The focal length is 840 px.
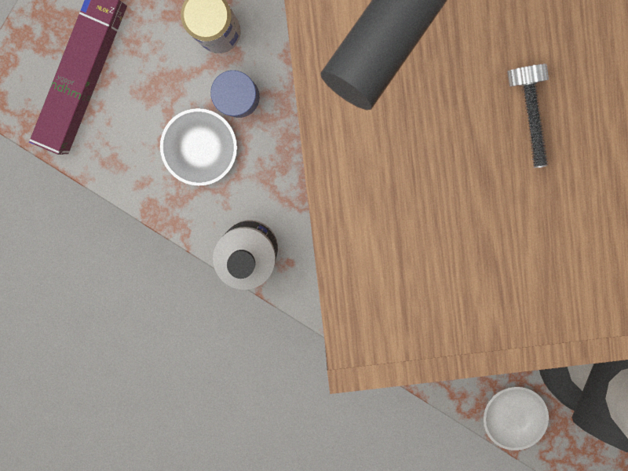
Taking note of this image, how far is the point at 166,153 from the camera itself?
1.007 metres

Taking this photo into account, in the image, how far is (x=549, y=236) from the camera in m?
0.437

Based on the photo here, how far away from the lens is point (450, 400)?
1066mm

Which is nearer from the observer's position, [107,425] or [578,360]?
[578,360]

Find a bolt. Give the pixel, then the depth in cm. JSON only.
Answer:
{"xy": [528, 83], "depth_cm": 41.5}

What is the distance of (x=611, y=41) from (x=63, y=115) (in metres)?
0.708

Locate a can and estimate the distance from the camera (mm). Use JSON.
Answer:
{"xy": [211, 24], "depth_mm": 880}

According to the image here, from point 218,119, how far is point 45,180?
0.999 meters

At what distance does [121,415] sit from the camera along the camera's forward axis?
6.353ft

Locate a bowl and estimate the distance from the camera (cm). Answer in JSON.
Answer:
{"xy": [198, 147], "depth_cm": 102.3}

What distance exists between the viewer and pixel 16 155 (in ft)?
6.128

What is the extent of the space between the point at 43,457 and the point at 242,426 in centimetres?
46.6

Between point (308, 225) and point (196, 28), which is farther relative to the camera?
point (308, 225)

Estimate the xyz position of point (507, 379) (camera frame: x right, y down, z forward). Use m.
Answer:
(0.245, 0.182, 1.063)

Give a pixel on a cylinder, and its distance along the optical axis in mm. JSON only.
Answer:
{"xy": [235, 94], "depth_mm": 944}

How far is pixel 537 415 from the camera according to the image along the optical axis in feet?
3.475

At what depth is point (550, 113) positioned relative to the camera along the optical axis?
43.0 centimetres

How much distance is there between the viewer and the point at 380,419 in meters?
1.942

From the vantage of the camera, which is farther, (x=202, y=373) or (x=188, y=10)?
(x=202, y=373)

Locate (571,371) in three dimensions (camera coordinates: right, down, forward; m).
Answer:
(0.311, 0.165, 1.014)

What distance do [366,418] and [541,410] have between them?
3.038 ft
